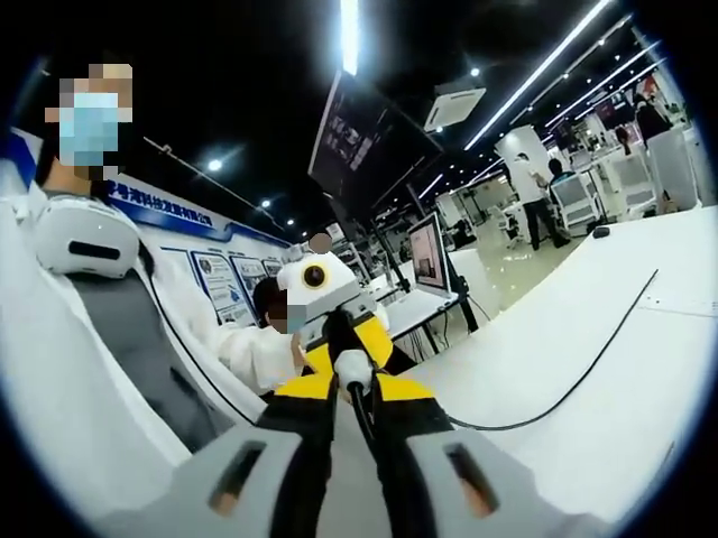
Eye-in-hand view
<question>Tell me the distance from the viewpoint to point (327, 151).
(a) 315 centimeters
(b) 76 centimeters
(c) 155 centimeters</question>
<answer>b</answer>
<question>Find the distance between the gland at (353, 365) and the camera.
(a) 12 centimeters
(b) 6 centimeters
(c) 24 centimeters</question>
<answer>a</answer>
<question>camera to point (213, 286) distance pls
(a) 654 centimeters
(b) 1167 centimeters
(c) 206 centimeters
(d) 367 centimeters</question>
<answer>c</answer>
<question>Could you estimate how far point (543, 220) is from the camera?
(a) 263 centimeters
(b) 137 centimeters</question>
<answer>a</answer>
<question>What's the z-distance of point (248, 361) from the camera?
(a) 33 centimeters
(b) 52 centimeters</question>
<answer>a</answer>
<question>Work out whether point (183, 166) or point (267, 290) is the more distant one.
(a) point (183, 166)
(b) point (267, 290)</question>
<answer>a</answer>
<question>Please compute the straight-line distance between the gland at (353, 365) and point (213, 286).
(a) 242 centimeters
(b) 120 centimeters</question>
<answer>a</answer>
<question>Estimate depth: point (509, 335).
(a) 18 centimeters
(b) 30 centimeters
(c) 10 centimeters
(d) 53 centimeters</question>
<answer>d</answer>
